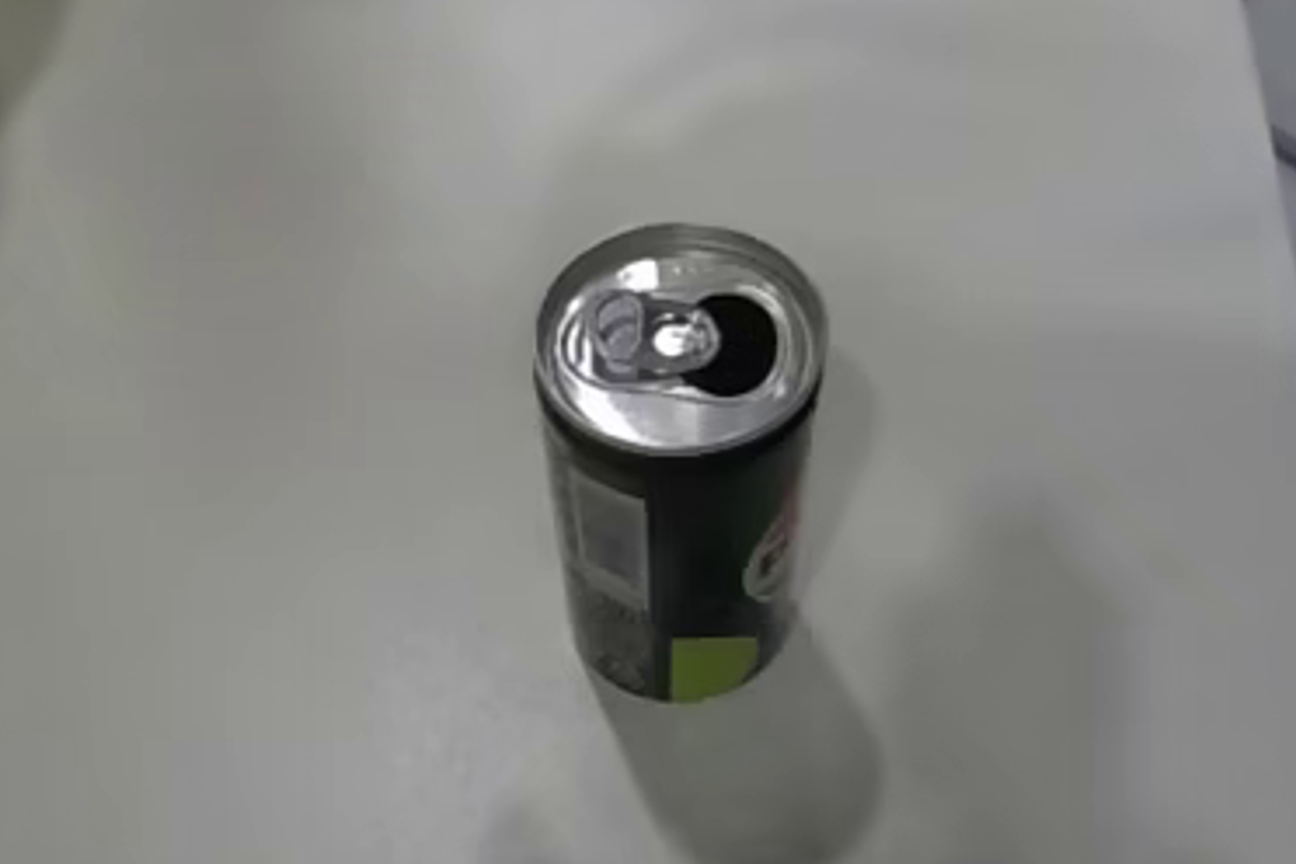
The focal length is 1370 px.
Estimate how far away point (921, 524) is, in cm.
34.0
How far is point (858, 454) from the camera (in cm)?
35.1
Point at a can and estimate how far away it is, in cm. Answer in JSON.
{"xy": [674, 402], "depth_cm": 23.7}
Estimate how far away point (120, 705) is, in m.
0.338
